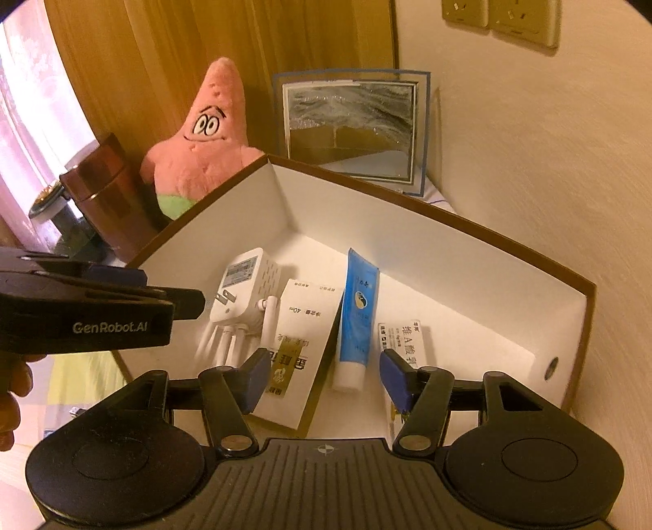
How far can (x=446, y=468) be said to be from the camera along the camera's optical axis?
4.8 cm

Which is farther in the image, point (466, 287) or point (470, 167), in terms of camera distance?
point (470, 167)

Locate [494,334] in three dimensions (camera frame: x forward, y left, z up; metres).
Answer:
(0.266, -0.168, -0.052)

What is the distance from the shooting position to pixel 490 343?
10.35 inches

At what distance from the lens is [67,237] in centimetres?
38.5

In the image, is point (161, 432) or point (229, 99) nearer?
point (161, 432)

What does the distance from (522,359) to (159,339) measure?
29.6 cm

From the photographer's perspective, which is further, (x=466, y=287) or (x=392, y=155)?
(x=392, y=155)

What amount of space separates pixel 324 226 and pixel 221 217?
0.380ft

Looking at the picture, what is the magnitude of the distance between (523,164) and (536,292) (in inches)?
4.90

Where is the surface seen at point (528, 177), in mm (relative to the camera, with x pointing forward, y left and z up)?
(226, -189, 96)

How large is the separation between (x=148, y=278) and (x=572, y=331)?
1.194ft

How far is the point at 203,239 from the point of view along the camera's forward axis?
11.74 inches

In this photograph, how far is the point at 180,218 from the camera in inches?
10.61

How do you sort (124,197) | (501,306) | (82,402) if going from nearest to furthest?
(501,306) → (82,402) → (124,197)

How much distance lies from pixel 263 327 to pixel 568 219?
0.28 meters

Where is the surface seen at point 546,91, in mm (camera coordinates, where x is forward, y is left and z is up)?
(158, -178, 152)

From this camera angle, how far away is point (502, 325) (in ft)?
0.82

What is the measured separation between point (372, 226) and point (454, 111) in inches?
7.61

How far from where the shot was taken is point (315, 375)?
0.24 meters

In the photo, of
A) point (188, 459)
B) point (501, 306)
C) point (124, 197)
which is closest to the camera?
point (188, 459)

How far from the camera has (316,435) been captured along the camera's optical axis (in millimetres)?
239

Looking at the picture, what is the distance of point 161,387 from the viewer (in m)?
0.08
